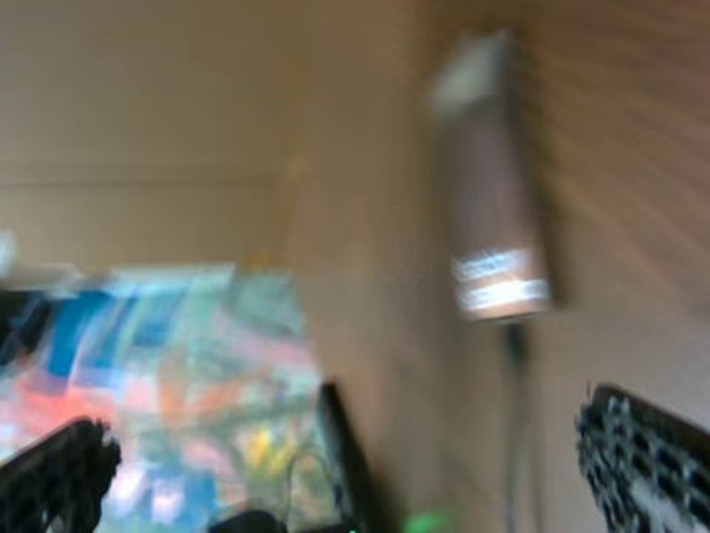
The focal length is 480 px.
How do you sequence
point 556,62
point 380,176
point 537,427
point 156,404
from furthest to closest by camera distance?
1. point 156,404
2. point 380,176
3. point 537,427
4. point 556,62

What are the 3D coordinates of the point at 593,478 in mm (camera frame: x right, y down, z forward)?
(46, 41, 94)

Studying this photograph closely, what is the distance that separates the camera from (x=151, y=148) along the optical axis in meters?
0.745

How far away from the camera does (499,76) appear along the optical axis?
0.841ft

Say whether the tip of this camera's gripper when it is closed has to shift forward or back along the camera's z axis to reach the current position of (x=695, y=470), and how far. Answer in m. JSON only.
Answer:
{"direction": "back", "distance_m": 0.026}

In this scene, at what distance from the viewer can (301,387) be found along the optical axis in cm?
116.3

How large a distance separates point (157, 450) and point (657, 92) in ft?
4.032

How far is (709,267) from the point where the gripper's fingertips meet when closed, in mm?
153

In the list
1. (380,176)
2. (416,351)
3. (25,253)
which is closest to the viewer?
(416,351)

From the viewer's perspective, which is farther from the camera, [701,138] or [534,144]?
[534,144]

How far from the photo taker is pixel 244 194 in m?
0.841

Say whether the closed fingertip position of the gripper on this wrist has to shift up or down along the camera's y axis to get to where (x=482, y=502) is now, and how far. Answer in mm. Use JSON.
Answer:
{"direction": "down", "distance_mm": 118}

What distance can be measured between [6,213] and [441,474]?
761 mm

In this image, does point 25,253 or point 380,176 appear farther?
point 25,253

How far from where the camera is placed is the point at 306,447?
1292 millimetres

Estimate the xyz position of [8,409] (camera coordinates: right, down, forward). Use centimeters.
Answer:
(-71.7, 29.5, 94.4)

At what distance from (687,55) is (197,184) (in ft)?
2.432

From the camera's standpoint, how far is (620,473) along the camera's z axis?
85 mm

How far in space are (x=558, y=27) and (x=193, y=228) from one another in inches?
28.84

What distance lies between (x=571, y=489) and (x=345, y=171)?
37.5 centimetres

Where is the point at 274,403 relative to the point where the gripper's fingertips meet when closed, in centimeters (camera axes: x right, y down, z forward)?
(-19.3, 30.1, 107.3)

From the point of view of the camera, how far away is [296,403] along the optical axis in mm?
1191

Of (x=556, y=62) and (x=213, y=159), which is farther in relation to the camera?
(x=213, y=159)

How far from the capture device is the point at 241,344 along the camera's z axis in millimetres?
1038

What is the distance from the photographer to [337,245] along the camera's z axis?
0.568 meters

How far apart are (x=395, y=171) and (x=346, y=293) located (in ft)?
0.627

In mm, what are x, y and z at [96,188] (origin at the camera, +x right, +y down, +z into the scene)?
(-421, -127, 755)
